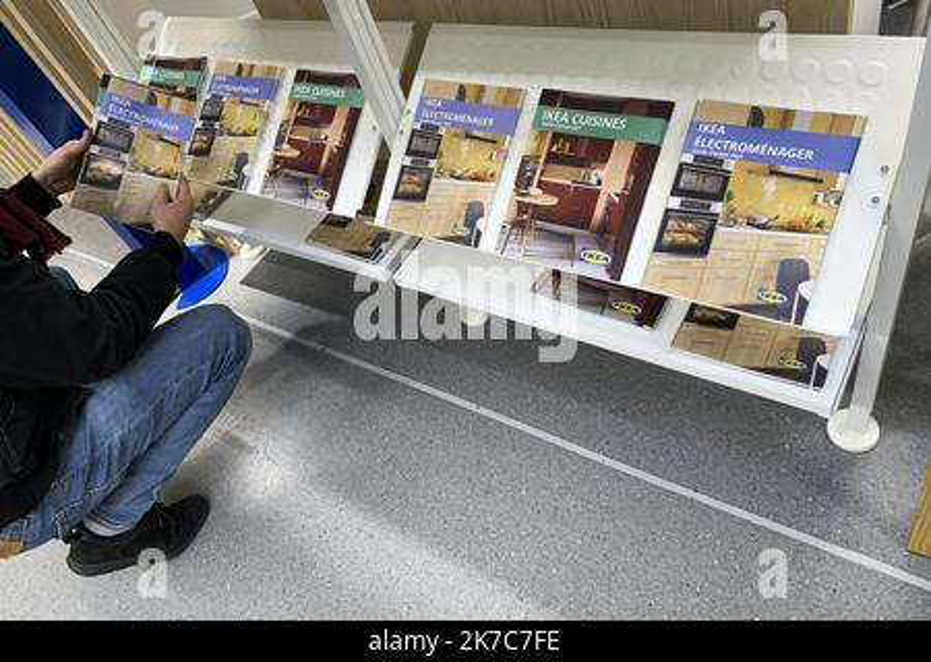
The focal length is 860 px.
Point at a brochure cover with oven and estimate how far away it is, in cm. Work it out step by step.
Position in the image: (754, 207)
Edge pixels: (702, 303), (807, 112)
Size in the image = sqrt((807 - 702)^2 + (303 - 112)^2) = 218 px
True size ≈ 28.0 cm
Depth = focal length * true size / size in the image = 860 * 28.0 / 218 = 110.5 cm
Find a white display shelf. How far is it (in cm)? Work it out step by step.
Position in the image: (689, 83)
Edge pixels: (425, 54), (901, 158)
Size in the image = sqrt((901 - 425)^2 + (158 - 54)^2) = 487 px
True size ≈ 64.1 cm
Depth = focal length * true size / size in the image = 860 * 64.1 / 487 = 113.2 cm
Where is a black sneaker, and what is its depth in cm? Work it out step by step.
Position in the image: (139, 540)
Edge pixels: (69, 565), (209, 512)
Size in the image = sqrt((209 - 69)^2 + (565 - 512)^2) = 150 px
True size ≈ 27.0 cm
Depth = focal length * true size / size in the image = 860 * 27.0 / 150 = 154.8 cm
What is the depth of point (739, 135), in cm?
111.4
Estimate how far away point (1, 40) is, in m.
1.75
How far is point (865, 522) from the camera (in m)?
1.38
